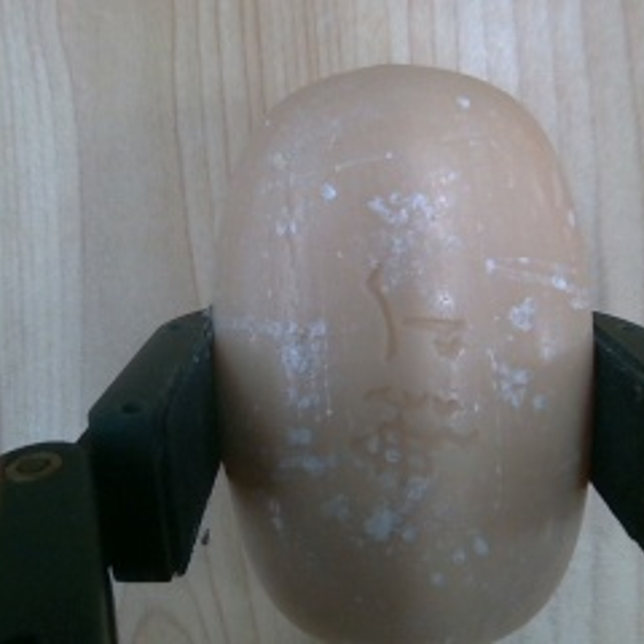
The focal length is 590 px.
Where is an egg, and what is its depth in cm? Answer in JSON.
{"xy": [403, 315], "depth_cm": 7.1}
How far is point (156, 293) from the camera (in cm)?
11.2
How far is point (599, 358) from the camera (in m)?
0.084
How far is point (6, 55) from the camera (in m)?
0.113
